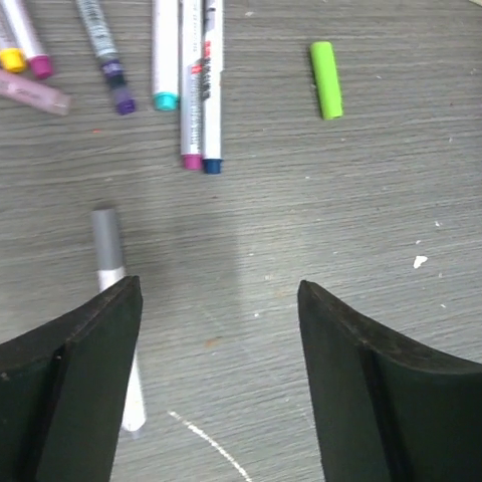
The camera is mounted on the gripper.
Input: The stubby cylindrical green cap at column 327, row 79: how wide?
Output: approx. 0.5 in
Input: depth of the stubby cylindrical green cap at column 327, row 79
Output: approx. 8.6 in
Input: What is the real-world size of the stubby cylindrical green cap at column 327, row 79 at its longest?
Output: approx. 1.7 in
